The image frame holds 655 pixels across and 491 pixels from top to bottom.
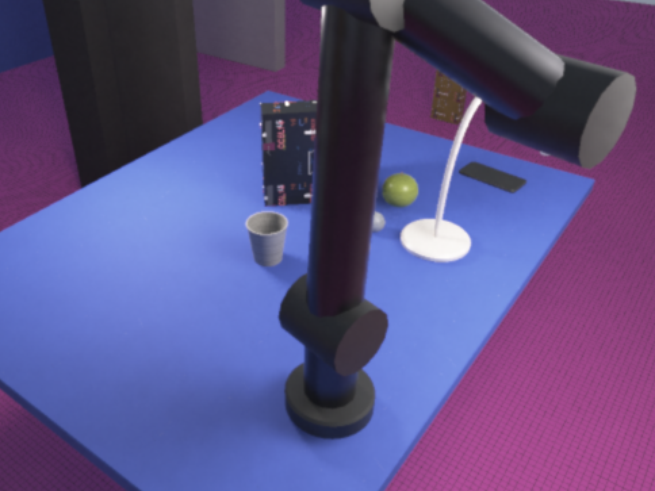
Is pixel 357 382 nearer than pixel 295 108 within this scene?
Yes

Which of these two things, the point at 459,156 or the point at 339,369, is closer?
the point at 339,369

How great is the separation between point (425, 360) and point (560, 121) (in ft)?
1.681

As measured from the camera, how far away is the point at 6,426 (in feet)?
5.496

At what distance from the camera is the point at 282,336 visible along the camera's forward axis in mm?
1102

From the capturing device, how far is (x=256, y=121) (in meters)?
1.787

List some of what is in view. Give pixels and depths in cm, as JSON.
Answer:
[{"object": "phone", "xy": [493, 176], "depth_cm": 154.6}, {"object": "box", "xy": [287, 152], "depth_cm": 135.9}, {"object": "cup", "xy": [267, 244], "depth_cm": 121.3}]

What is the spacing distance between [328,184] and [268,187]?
677mm

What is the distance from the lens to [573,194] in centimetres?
150.6

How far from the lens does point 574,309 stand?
2.161 meters

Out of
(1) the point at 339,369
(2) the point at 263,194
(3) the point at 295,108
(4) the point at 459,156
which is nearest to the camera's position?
(1) the point at 339,369

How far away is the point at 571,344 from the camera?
2.031 metres

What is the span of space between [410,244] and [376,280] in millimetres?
119

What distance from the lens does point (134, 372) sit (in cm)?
102.0

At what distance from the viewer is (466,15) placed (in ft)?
2.087

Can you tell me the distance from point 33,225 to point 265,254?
53.1cm

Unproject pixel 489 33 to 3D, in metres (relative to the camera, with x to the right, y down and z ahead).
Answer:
(0.155, -0.207, 0.645)

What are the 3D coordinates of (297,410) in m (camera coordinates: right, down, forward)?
(-0.045, 0.233, 0.934)
